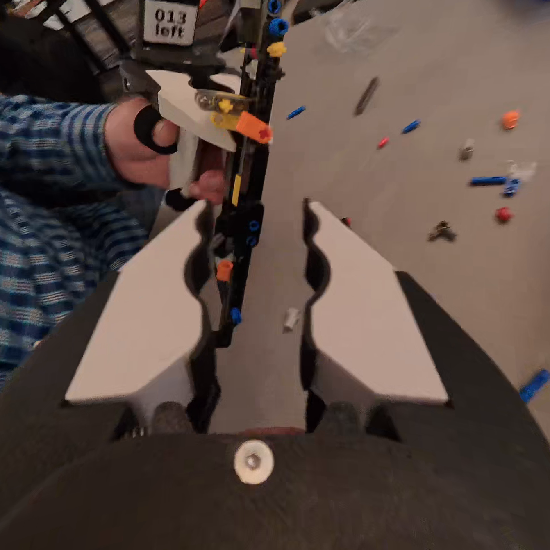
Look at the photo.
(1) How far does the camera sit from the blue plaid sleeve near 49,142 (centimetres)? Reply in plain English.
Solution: From the look of it, the blue plaid sleeve near 49,142 is 29.7 centimeters from the camera.
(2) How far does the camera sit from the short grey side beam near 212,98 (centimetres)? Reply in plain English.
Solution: From the look of it, the short grey side beam near 212,98 is 13.6 centimeters from the camera.
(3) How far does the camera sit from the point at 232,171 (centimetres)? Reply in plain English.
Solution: From the look of it, the point at 232,171 is 15.9 centimeters from the camera.
